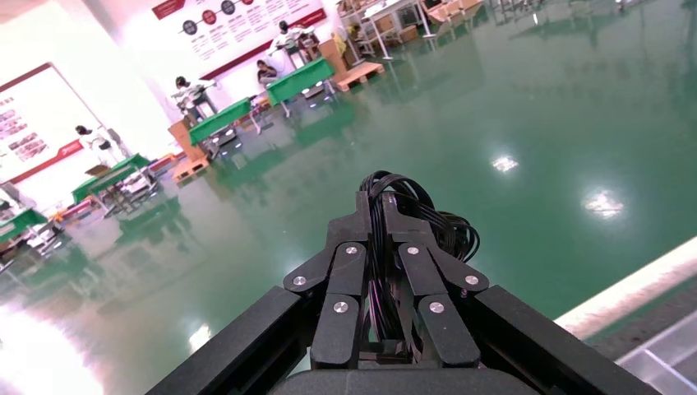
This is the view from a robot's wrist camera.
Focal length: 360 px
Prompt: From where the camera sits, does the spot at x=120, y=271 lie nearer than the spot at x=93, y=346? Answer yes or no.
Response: no

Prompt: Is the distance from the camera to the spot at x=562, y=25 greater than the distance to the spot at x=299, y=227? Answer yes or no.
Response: yes

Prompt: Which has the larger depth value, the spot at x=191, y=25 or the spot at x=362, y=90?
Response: It would be the spot at x=191, y=25.

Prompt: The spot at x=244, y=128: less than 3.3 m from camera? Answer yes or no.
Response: no

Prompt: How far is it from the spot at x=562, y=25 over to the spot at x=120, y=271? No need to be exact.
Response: Somewhere around 5.6 m.

